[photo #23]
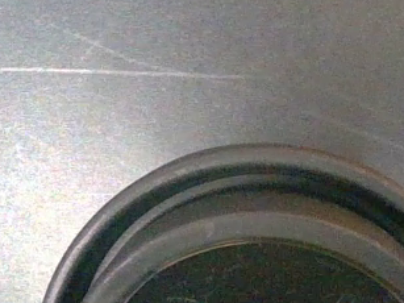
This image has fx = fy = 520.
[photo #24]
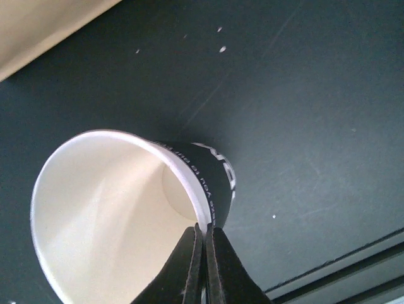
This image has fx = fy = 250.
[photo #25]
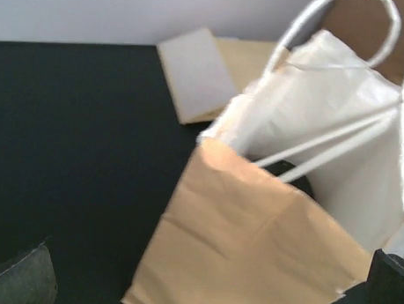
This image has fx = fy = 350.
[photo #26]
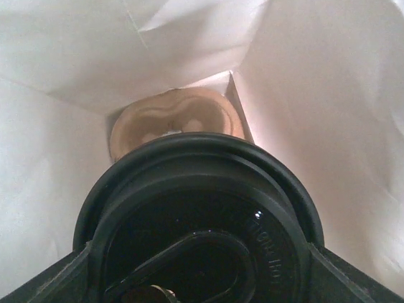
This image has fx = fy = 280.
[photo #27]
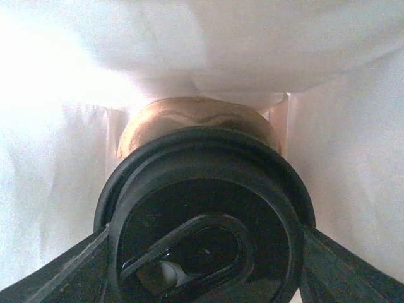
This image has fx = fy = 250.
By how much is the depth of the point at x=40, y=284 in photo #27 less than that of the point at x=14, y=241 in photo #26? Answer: 14.5 cm
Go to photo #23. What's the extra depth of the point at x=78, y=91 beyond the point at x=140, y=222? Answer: 10.7 cm
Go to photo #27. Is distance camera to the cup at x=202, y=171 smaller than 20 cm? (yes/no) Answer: yes
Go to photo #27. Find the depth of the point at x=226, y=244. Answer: 9.3 cm
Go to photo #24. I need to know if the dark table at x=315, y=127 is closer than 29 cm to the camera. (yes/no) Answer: yes
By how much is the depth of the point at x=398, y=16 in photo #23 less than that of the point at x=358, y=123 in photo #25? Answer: 13.7 cm
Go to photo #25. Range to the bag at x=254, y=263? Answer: 21.2 cm
